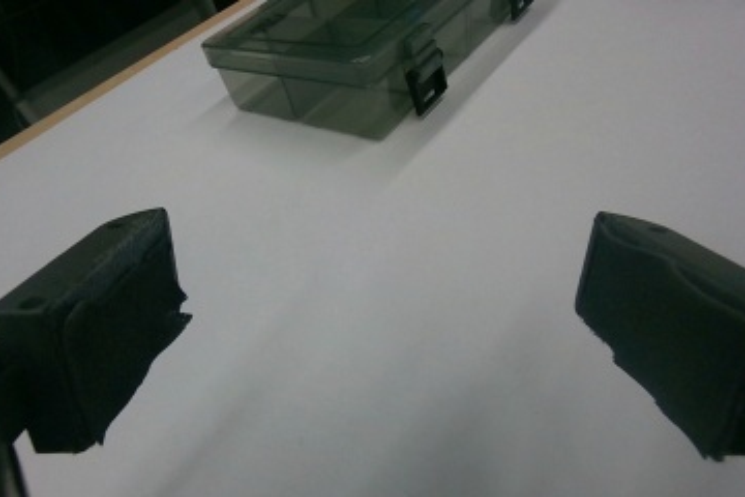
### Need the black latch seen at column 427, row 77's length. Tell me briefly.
Looks like 39 millimeters.

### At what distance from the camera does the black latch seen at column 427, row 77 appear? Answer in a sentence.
I'd estimate 237 millimeters.

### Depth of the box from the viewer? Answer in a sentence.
Its depth is about 218 millimeters.

